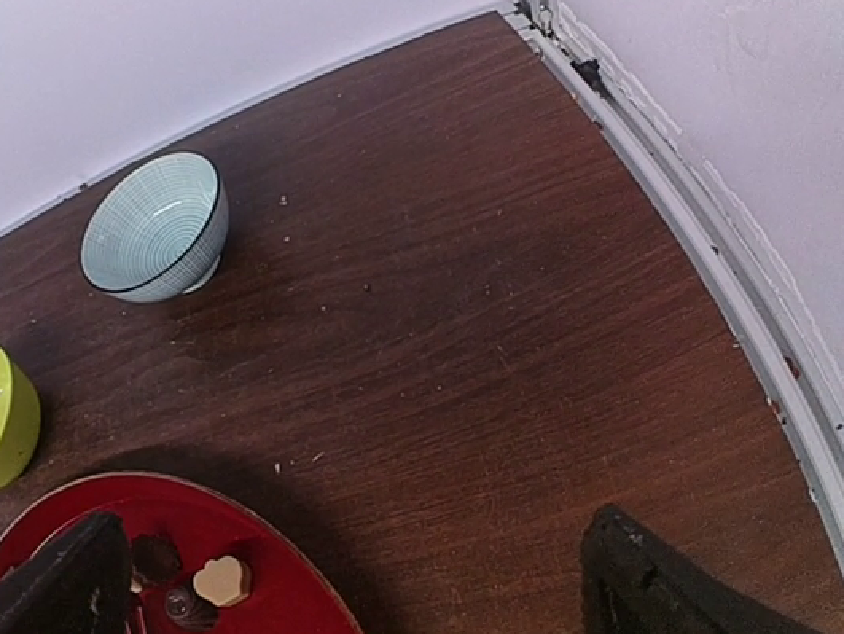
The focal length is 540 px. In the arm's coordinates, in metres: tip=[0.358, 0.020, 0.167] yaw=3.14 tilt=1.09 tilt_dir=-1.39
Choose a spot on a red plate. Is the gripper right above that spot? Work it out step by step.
Red plate: pixel (292, 606)
Going straight down, the gripper lands at: (467, 577)
Gap right in the picture ≈ -0.083 m
Gap up in the picture ≈ -0.011 m
Picture right, in the arm's axes = (cos(yaw), sin(yaw)) = (cos(3.14), sin(3.14)) = (-1.000, 0.002)
Picture up, in the arm's axes = (-sin(yaw), cos(yaw)) = (-0.002, -1.000)
Move = gap right · picture right + gap up · picture up = -0.083 · (-1.000, 0.002) + (-0.011) · (-0.002, -1.000) = (0.083, 0.011) m
Goal = tip + move = (0.358, 0.020) + (0.083, 0.011) = (0.441, 0.031) m
Length of the move = √(0.083² + 0.011²) = 0.084 m
Lined up (within 0.02 m)? 0.084 ≥ 0.02, so no
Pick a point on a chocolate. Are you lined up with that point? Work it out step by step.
Chocolate: pixel (153, 553)
Going straight down, the gripper lands at: (467, 577)
Gap right in the picture ≈ -0.161 m
Gap up in the picture ≈ 0.013 m
Picture right, in the arm's axes = (cos(yaw), sin(yaw)) = (cos(3.14), sin(3.14)) = (-1.000, 0.002)
Picture up, in the arm's axes = (-sin(yaw), cos(yaw)) = (-0.002, -1.000)
Move = gap right · picture right + gap up · picture up = -0.161 · (-1.000, 0.002) + 0.013 · (-0.002, -1.000) = (0.161, -0.013) m
Goal = tip + move = (0.358, 0.020) + (0.161, -0.013) = (0.519, 0.007) m
Length of the move = √(0.161² + (-0.013)²) = 0.162 m
Lined up (within 0.02 m)? 0.162 ≥ 0.02, so no
